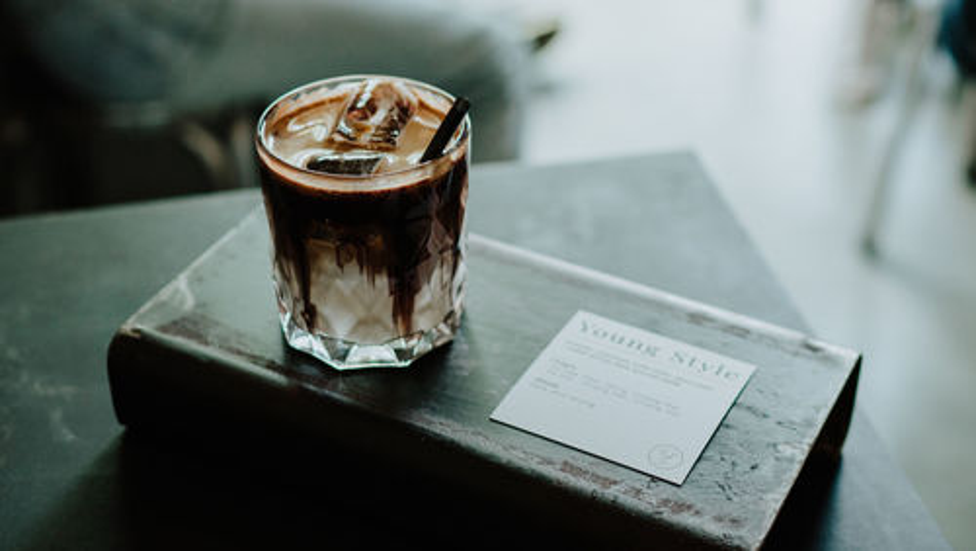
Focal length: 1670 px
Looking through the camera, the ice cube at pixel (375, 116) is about 65 centimeters away.
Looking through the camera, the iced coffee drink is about 62 centimeters away.
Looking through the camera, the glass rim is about 61 centimeters away.
